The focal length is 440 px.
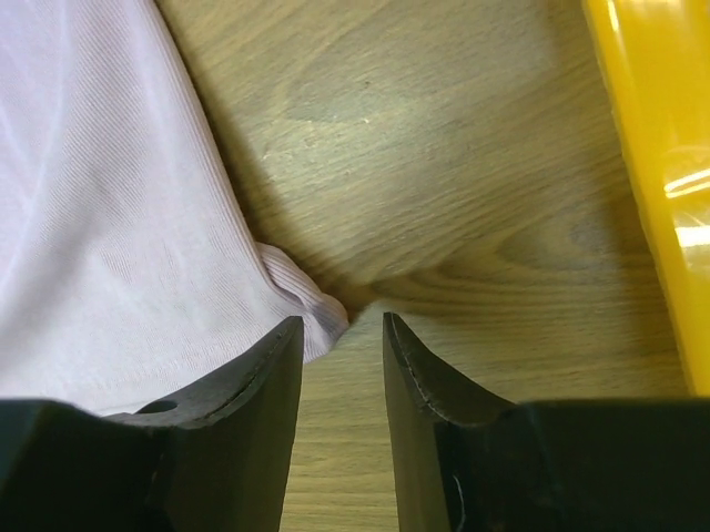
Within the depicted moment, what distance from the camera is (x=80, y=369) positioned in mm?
248

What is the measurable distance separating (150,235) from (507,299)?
0.151 metres

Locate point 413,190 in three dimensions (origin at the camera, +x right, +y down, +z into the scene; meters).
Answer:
(0.018, -0.026, 0.144)

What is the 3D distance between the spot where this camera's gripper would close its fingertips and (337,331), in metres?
0.024

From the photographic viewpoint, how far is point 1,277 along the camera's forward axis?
0.813 ft

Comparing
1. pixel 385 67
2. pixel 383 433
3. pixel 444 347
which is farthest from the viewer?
pixel 383 433

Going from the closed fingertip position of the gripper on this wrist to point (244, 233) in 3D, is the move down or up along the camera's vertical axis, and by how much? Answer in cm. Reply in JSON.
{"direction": "up", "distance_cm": 3.3}

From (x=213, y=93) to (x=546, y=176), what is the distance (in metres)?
0.118

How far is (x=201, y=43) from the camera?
154 mm

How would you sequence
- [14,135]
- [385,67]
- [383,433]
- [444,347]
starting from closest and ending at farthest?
[385,67], [444,347], [383,433], [14,135]

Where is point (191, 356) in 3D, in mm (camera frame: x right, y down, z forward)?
(-80, 42, 210)

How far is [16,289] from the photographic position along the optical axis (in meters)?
0.246

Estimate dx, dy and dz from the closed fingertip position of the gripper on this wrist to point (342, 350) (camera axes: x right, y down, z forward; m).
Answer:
(-0.001, 0.013, 0.027)

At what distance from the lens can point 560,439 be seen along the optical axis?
32 mm

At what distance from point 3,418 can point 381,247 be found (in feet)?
0.419

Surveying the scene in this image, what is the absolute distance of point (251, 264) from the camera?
17.6cm

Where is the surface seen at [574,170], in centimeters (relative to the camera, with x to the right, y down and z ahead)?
(6.2, -2.8, 12.4)

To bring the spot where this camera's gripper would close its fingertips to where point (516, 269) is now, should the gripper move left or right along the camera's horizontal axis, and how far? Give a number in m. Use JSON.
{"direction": "right", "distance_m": 0.056}

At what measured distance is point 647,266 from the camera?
125mm

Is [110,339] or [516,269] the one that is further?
[110,339]

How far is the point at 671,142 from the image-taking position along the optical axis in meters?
0.064

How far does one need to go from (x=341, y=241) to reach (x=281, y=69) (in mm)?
62

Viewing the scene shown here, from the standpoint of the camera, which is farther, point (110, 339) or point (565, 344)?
point (110, 339)

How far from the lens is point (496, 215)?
0.448ft

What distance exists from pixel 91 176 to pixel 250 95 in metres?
0.093

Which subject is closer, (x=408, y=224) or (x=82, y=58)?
(x=408, y=224)

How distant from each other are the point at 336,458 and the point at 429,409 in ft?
0.466
